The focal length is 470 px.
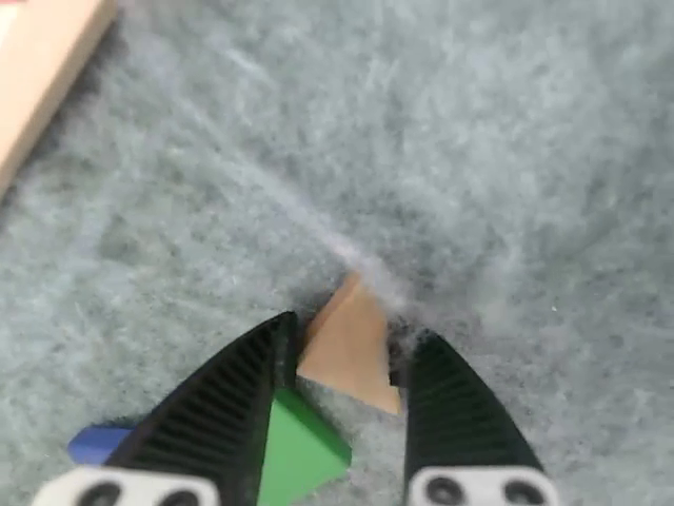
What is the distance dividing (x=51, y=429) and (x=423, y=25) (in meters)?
0.15

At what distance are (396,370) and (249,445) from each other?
0.04 metres

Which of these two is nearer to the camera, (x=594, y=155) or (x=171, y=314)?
(x=594, y=155)

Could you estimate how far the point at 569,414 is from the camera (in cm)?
12.7

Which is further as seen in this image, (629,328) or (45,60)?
(629,328)

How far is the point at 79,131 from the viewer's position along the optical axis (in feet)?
0.33

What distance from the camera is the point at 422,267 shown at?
10.9 cm

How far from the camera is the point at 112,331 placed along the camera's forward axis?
0.12m

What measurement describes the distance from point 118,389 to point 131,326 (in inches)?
0.92

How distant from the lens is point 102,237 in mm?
111

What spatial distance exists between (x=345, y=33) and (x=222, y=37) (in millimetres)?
23

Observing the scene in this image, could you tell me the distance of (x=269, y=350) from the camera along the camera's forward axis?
0.354 ft

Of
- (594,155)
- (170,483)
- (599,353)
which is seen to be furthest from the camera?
(599,353)

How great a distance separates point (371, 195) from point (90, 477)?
7.1cm

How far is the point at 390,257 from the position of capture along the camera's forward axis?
0.11 metres

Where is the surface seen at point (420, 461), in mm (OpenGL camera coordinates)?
(13, -36, -84)

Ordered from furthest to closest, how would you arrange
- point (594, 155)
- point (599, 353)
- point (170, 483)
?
point (599, 353)
point (594, 155)
point (170, 483)

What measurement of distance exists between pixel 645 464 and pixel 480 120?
11.2 cm

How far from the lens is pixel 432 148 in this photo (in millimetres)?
96

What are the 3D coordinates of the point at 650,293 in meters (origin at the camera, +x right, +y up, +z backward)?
(0.069, -0.009, -0.109)

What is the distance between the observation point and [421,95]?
0.301 feet

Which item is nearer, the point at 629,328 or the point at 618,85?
the point at 618,85

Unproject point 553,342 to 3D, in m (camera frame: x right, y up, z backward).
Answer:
(0.050, -0.022, -0.117)
